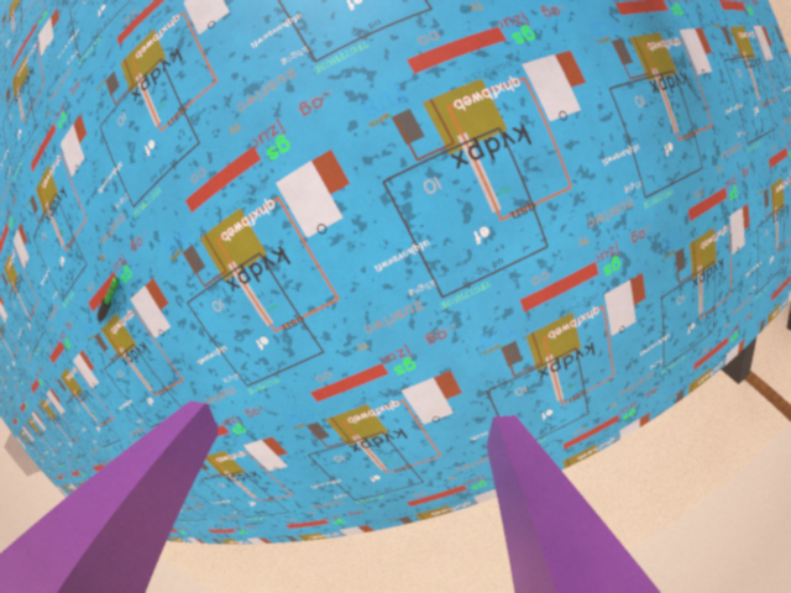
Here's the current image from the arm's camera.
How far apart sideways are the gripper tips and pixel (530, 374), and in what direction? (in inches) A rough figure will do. Roughly 5 inches right for pixel (530, 374).
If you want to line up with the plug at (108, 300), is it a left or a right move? Left, as far as I can tell.
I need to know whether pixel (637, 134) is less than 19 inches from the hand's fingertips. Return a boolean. true
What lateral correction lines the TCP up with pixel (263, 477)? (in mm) 113 millimeters left, approximately.
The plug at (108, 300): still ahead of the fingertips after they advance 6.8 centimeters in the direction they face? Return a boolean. true
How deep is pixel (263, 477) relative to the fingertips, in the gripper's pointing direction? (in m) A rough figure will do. 0.10 meters more.
